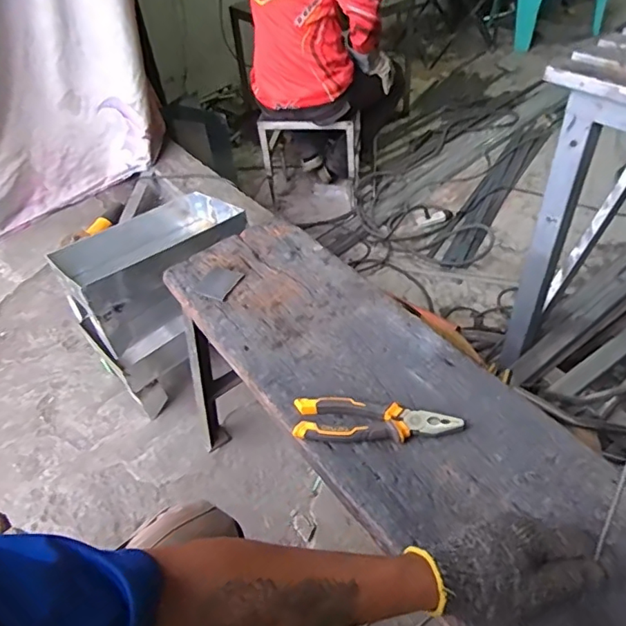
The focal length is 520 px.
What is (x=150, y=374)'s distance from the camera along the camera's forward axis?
107.8 centimetres

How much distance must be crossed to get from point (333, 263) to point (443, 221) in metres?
1.29

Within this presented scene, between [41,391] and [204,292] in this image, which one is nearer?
[204,292]

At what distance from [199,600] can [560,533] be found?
0.30 m

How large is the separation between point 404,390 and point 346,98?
4.588 feet

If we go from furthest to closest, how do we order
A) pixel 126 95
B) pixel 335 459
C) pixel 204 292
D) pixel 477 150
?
pixel 477 150 → pixel 126 95 → pixel 204 292 → pixel 335 459

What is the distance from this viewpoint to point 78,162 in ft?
5.81

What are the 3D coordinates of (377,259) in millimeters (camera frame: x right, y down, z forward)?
(237, -196, 1904)

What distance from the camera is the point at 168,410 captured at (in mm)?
1161

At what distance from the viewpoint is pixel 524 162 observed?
7.497 ft

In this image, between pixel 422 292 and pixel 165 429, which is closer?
pixel 165 429

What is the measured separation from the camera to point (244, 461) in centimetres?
105.0

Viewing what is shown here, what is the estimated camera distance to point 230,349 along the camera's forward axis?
0.74 meters

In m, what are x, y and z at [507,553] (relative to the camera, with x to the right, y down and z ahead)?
(0.159, 0.196, 0.425)

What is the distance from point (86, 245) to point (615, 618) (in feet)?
3.52

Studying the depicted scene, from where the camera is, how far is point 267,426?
1100 mm

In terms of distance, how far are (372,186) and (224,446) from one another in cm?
146.6

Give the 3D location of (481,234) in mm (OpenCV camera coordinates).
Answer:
(627, -292, 1933)

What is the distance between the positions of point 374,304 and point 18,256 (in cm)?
138.0

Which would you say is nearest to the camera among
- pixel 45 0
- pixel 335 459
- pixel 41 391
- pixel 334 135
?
pixel 335 459

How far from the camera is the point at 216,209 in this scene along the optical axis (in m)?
1.25

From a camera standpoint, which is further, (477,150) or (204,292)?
(477,150)

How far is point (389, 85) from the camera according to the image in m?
1.90
